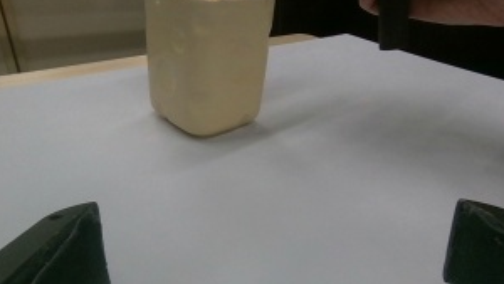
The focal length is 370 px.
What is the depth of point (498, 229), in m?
0.07
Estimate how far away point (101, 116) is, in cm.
32.7
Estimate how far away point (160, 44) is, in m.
0.28
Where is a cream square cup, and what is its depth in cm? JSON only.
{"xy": [207, 31], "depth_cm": 25.3}
